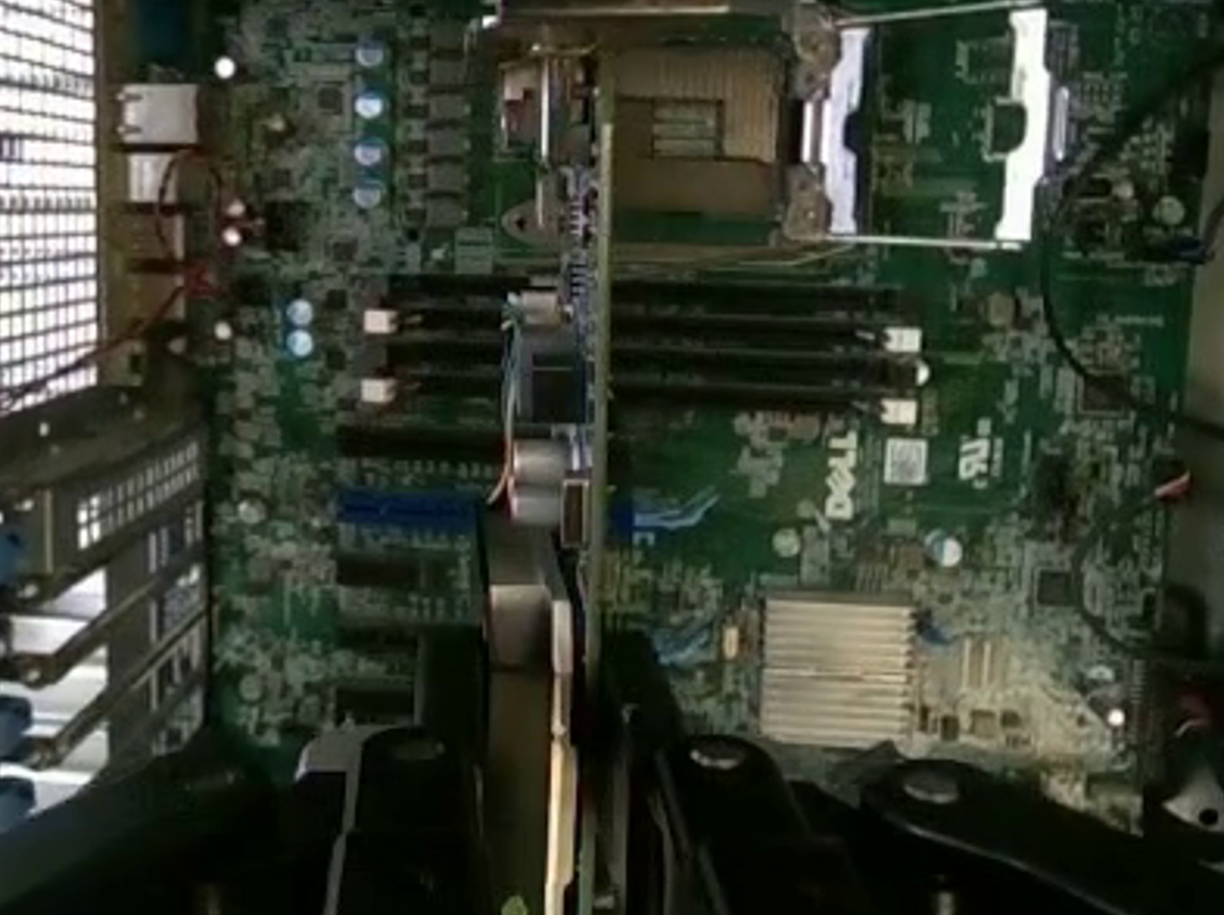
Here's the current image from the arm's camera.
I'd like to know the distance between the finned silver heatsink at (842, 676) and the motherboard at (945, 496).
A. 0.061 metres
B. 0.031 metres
A
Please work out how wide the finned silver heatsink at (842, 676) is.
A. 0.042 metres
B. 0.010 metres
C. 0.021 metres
A
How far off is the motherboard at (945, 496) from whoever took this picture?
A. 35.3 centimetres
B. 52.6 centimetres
A
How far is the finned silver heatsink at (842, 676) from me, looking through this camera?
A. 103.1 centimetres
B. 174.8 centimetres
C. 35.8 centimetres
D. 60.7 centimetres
C
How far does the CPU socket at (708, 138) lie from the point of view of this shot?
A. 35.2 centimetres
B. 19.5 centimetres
A
